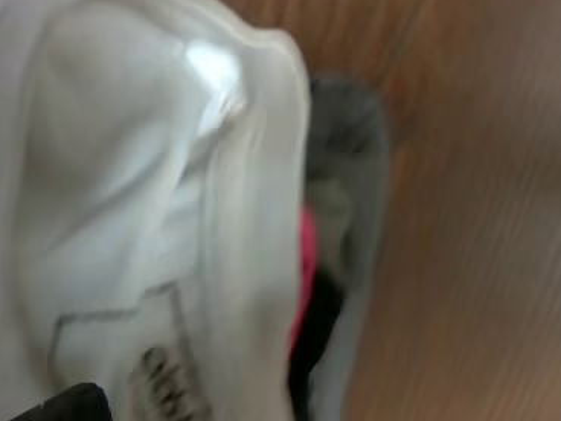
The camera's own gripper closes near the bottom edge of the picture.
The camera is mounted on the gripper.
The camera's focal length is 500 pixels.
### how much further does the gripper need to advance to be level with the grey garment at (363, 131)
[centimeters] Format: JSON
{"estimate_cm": 11.5}

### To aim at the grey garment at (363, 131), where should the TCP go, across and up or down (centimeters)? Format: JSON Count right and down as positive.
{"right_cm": 0.8, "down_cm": -2.3}

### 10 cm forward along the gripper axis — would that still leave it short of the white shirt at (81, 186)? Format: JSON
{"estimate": false}

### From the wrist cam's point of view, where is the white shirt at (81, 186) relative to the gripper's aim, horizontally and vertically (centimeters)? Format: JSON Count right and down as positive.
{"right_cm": -7.0, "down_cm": -2.4}

